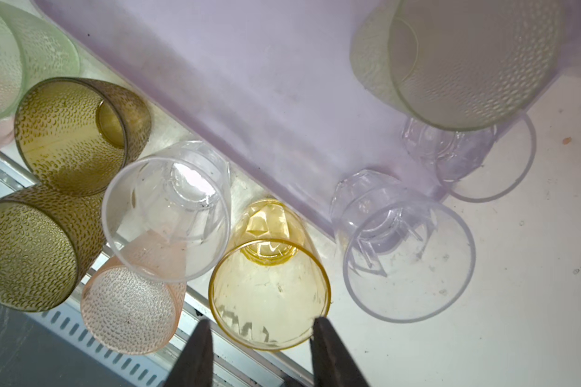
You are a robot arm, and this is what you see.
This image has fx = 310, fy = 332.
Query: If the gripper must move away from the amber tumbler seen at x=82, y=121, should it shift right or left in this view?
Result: right
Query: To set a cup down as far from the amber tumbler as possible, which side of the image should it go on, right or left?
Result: right
